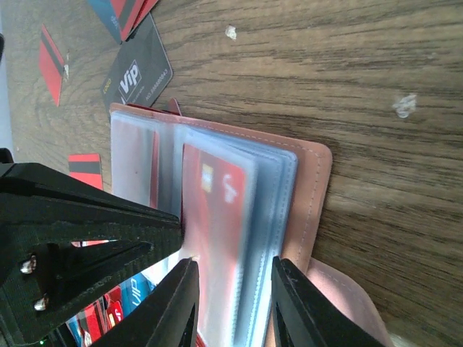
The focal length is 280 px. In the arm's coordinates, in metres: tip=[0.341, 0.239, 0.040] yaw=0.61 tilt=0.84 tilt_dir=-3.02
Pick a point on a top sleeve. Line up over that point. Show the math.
Top sleeve: pixel (216, 209)
Where the gripper would land: (254, 266)
Offset right in the image ≈ -0.018 m
Offset up in the image ≈ 0.019 m
Image right, in the arm's axes = (cos(yaw), sin(yaw)) = (cos(0.61), sin(0.61)) = (0.820, 0.573)
Image up, in the arm's axes = (-sin(yaw), cos(yaw)) = (-0.573, 0.820)
Move = offset right · image right + offset up · image up = -0.018 · (0.820, 0.573) + 0.019 · (-0.573, 0.820) = (-0.026, 0.005) m
Goal = tip + move = (0.341, 0.239) + (-0.026, 0.005) = (0.315, 0.244) m
Distance to move = √((-0.026)² + 0.005²) = 0.026 m
Already lined up (within 0.02 m)? 0.026 ≥ 0.02, so no
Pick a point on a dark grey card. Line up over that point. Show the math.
Dark grey card: pixel (137, 72)
Where the gripper would land: (254, 266)
Offset right in the image ≈ -0.107 m
Offset up in the image ≈ 0.092 m
Image right, in the arm's axes = (cos(yaw), sin(yaw)) = (cos(0.61), sin(0.61)) = (0.820, 0.573)
Image up, in the arm's axes = (-sin(yaw), cos(yaw)) = (-0.573, 0.820)
Move = offset right · image right + offset up · image up = -0.107 · (0.820, 0.573) + 0.092 · (-0.573, 0.820) = (-0.140, 0.014) m
Goal = tip + move = (0.341, 0.239) + (-0.140, 0.014) = (0.201, 0.253) m
Distance to move = √((-0.140)² + 0.014²) = 0.141 m
Already lined up (within 0.02 m)? 0.141 ≥ 0.02, so no
